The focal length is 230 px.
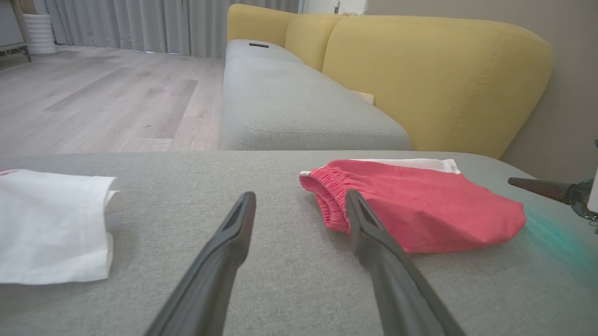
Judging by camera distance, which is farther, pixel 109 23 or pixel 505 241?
pixel 109 23

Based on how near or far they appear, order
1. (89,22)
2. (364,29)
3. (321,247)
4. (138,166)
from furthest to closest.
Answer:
(89,22), (364,29), (138,166), (321,247)

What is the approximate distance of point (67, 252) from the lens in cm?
15.8

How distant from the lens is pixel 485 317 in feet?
0.623

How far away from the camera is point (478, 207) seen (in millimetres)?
275

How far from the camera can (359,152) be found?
46.2cm

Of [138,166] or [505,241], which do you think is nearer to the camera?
[505,241]

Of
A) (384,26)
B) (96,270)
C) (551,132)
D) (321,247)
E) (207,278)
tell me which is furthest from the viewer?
(384,26)

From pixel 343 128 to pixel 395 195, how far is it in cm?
39.5

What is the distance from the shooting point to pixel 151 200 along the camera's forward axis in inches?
9.59

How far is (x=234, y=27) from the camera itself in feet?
7.934

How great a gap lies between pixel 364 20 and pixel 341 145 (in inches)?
35.41

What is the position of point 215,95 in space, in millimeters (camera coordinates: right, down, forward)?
(-672, -661, 1818)

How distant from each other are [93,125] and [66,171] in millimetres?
1180

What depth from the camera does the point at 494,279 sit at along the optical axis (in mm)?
222

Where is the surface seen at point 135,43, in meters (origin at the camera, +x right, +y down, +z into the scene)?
(-2.157, -1.788, 2.906)

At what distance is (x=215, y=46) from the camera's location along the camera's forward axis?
3.193m

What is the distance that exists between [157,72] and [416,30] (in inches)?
90.14

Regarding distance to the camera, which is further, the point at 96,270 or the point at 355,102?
the point at 355,102

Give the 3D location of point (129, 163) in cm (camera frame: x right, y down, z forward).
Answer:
(-23.2, -2.1, 30.7)

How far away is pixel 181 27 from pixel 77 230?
3727mm

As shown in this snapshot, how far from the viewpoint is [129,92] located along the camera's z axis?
62.32 inches

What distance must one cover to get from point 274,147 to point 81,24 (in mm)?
3821
